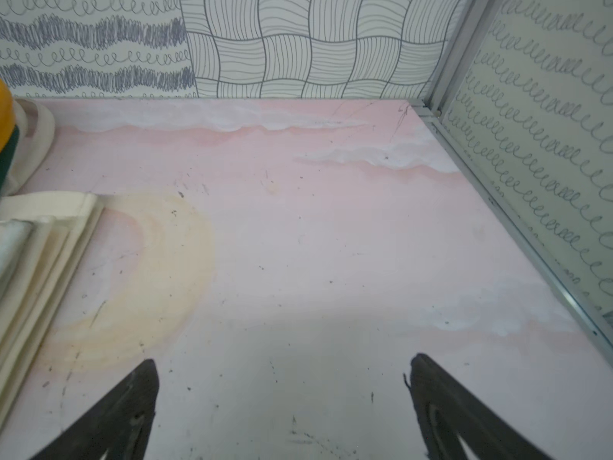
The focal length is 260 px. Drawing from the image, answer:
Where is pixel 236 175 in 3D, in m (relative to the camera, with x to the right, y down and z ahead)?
(-0.075, -0.054, 0.266)

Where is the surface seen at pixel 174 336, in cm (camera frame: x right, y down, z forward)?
(-8.7, 6.5, 16.3)

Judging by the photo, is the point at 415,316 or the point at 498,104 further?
the point at 498,104

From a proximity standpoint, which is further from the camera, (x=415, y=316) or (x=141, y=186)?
(x=141, y=186)

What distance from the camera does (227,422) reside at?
0.141 meters

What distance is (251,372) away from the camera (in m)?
0.157

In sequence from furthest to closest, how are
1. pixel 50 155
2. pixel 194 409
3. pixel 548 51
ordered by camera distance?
pixel 548 51 > pixel 50 155 > pixel 194 409

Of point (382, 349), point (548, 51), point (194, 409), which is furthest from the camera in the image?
point (548, 51)

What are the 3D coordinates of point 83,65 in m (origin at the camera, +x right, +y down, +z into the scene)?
(-0.317, -0.218, 0.331)

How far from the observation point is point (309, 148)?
30.7 centimetres

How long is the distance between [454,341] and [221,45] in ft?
1.357

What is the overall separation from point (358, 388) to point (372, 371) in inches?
0.56

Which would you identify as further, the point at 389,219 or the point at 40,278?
the point at 389,219

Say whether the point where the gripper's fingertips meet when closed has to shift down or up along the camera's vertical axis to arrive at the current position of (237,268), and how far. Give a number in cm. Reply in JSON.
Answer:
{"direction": "up", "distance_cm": 2.1}

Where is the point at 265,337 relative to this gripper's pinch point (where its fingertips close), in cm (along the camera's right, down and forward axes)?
(-1.9, 1.8, 7.5)

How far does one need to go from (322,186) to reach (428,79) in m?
0.309

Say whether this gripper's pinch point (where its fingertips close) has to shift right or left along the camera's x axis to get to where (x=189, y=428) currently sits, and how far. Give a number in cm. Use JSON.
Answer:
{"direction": "left", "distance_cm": 5.5}

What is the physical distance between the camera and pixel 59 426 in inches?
5.04

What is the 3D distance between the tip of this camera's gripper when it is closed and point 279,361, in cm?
7.4

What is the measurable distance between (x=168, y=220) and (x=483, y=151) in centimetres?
41.8

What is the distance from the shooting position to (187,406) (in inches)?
5.60

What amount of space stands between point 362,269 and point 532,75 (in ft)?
1.003

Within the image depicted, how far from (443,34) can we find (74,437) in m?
0.526

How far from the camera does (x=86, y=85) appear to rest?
349 mm

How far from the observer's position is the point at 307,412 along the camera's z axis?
150 mm

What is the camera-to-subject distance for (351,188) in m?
0.272

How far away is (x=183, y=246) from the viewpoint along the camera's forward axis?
20.5 cm
